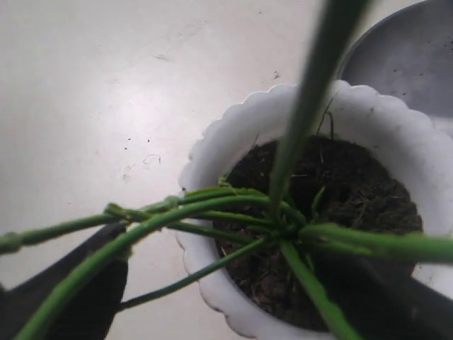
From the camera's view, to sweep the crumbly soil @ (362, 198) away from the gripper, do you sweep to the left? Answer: no
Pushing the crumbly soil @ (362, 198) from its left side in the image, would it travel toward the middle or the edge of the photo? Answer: the edge
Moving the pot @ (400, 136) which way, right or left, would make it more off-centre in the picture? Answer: right
